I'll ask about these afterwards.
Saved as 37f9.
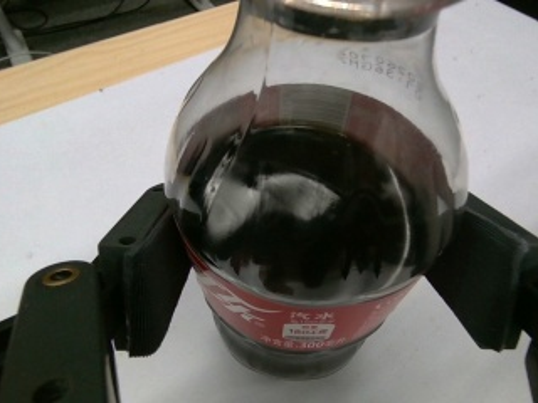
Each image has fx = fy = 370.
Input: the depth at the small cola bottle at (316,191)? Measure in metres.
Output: 0.066 m
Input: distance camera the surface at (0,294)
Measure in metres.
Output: 0.177 m
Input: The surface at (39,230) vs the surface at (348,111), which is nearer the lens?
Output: the surface at (348,111)
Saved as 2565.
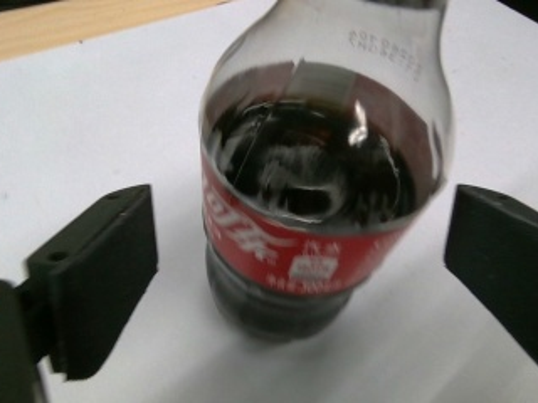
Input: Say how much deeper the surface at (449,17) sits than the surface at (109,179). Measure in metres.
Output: 0.151 m
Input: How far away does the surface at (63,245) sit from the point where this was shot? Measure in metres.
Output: 0.070 m
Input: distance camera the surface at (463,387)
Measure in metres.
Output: 0.155 m
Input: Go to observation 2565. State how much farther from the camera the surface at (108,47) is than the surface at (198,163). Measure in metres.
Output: 0.051 m
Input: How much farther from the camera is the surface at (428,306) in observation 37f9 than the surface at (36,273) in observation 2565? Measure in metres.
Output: 0.118 m
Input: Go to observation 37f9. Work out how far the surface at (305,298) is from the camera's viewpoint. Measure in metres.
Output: 0.071 m
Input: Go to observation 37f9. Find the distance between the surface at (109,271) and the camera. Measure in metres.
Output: 0.075 m
